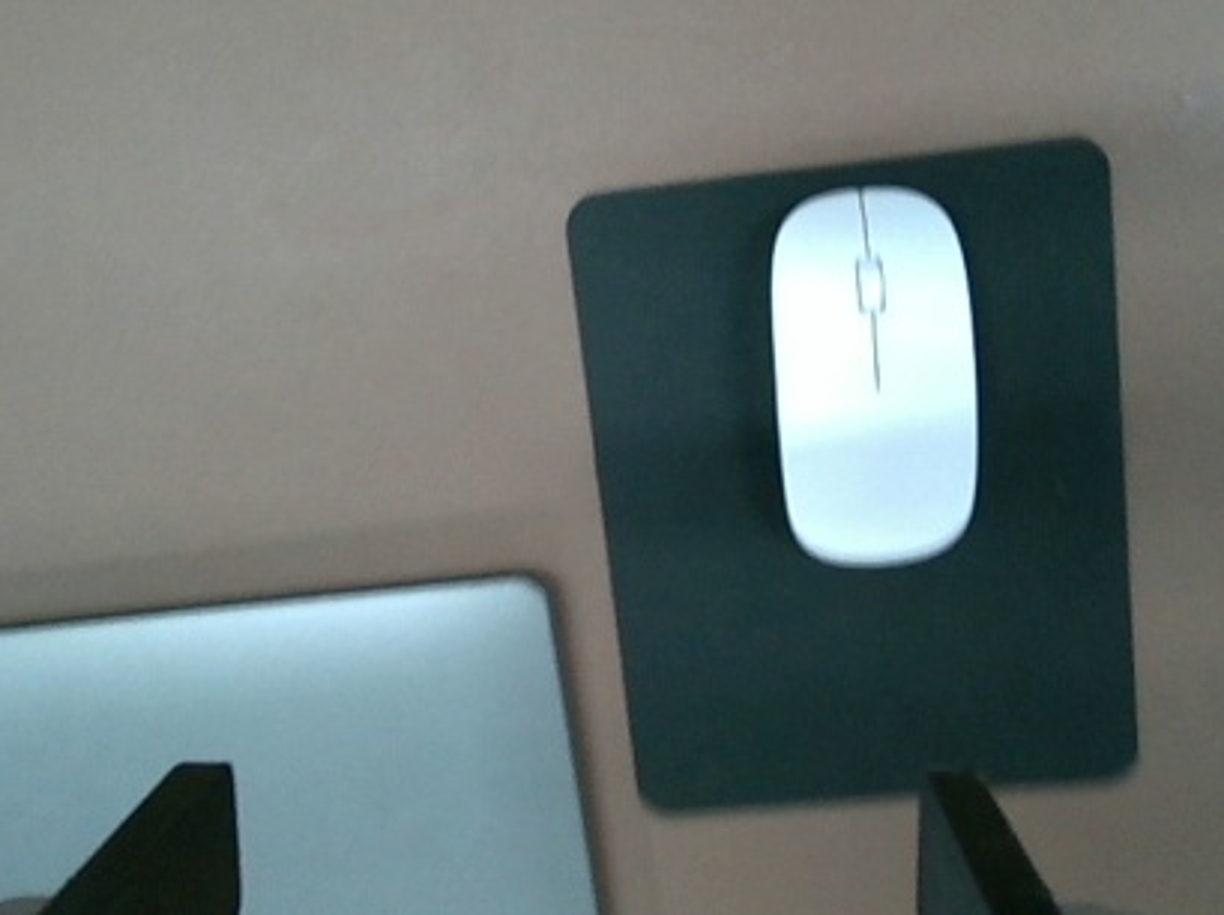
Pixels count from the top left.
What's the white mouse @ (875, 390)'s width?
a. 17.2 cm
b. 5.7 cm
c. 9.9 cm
b.
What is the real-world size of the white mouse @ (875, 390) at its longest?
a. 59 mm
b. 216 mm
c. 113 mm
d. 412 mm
c.
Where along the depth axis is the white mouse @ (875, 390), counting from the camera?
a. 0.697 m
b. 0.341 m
b.
